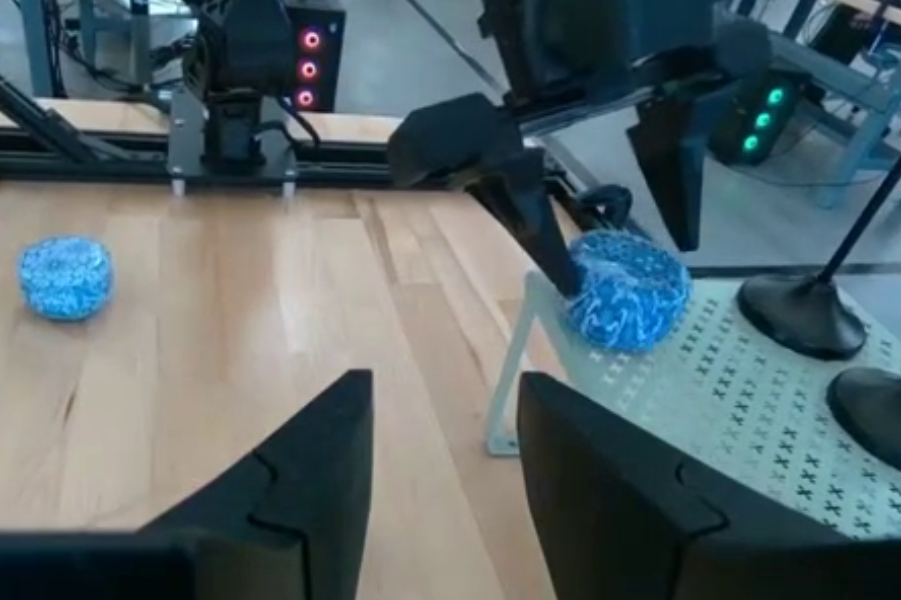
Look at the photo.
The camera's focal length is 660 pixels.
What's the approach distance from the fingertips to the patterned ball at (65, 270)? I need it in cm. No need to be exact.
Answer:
34cm
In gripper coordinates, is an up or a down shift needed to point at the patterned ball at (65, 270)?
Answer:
Down
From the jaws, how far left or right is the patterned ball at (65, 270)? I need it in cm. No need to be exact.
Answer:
Left 24cm
